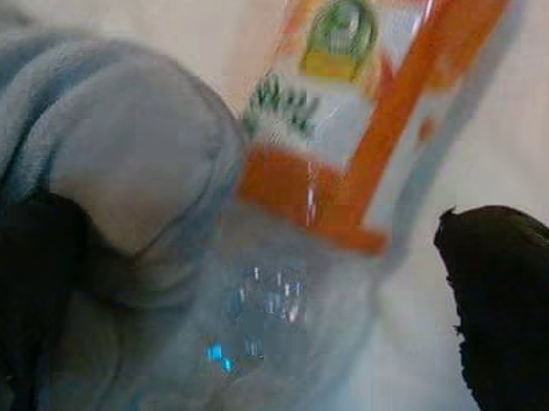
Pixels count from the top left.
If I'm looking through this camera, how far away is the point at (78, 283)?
The camera is 9.1 centimeters from the point at (78, 283).
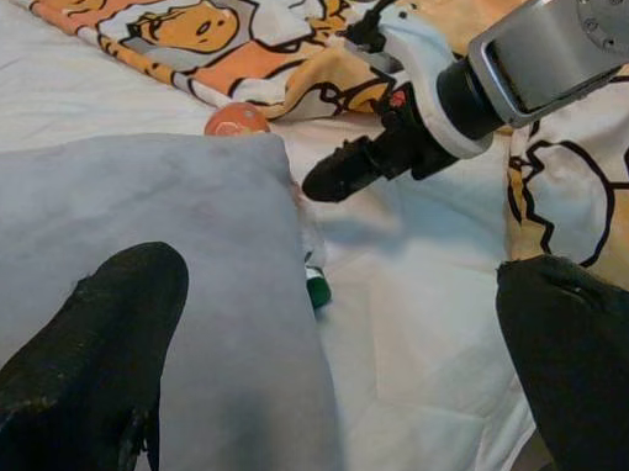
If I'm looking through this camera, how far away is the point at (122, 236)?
The camera is 21.9 centimeters from the point at (122, 236).
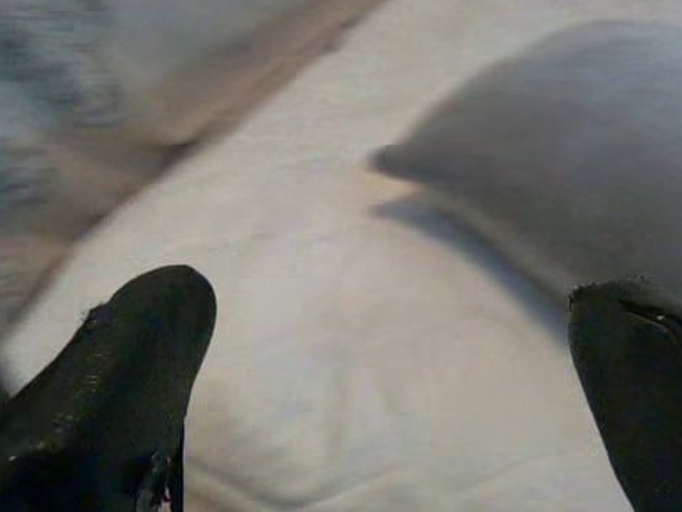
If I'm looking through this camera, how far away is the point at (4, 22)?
The camera is 43.6 centimeters from the point at (4, 22).
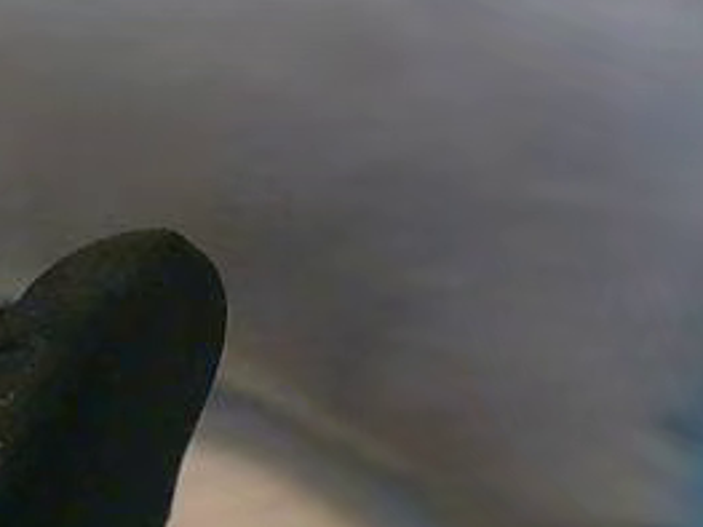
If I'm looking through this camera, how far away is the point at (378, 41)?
The camera is 29.0 centimeters from the point at (378, 41).
